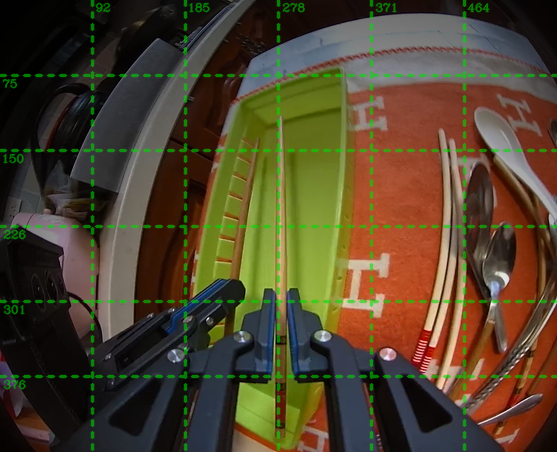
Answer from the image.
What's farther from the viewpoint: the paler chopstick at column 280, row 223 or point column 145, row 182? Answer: Point column 145, row 182.
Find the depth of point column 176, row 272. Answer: 314 mm.
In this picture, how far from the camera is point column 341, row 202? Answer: 111 mm.
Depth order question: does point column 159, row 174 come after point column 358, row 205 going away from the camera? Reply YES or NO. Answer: YES.
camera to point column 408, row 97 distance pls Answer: 136 mm.
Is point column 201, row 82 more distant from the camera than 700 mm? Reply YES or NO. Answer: NO.
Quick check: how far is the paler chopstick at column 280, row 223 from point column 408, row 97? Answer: 168 mm.
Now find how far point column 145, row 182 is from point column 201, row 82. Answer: 240 mm.
